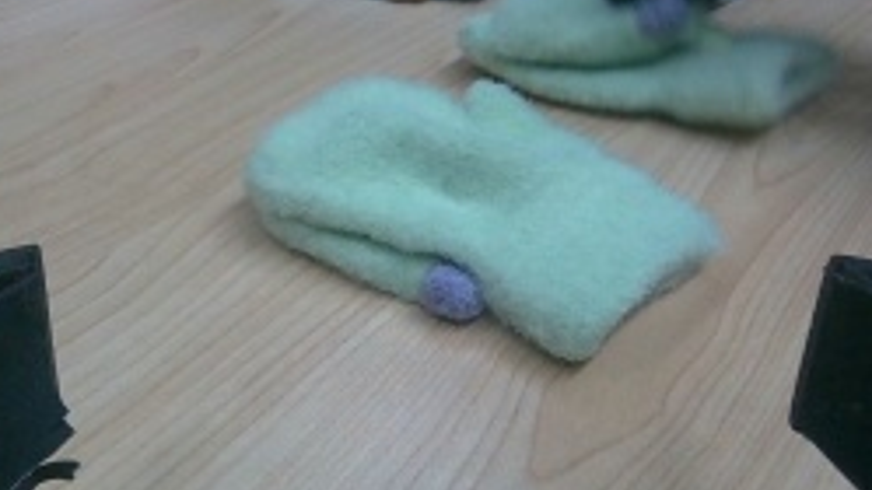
How long does the green mitten at (411, 187) measure from end to end?

Probably 103 mm.

